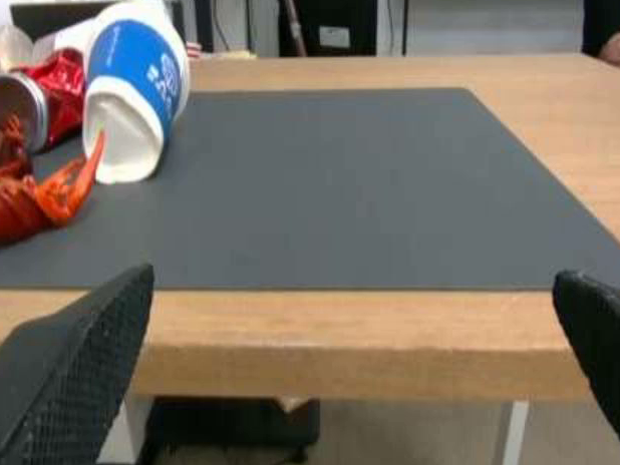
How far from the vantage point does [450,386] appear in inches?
7.44

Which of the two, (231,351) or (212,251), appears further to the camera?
(212,251)

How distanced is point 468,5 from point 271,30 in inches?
43.40

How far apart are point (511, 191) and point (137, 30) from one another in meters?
0.292

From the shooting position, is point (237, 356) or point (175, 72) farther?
point (175, 72)

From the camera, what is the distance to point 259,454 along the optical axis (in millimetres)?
1174

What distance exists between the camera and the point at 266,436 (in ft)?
3.693

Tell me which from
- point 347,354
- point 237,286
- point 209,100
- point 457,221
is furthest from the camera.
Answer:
point 209,100

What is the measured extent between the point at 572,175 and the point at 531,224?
3.13 inches

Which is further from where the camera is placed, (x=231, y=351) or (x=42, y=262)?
(x=42, y=262)

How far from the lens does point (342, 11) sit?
2669mm

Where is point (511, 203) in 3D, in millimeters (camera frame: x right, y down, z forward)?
(118, -12, 286)

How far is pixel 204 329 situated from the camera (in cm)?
20.1

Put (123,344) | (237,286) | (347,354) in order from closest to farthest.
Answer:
(123,344)
(347,354)
(237,286)

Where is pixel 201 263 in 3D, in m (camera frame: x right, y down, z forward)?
(-0.055, 0.012, 0.247)

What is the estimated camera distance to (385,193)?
0.308 metres

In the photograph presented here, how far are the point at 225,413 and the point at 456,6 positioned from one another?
2.240 meters

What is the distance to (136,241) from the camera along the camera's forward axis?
272mm

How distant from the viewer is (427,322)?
0.647ft

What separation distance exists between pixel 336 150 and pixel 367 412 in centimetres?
99.5

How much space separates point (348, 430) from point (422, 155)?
3.180ft

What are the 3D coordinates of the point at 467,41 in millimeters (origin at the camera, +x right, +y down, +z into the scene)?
(888, -810, 2772)

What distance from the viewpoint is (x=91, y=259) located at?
257 mm
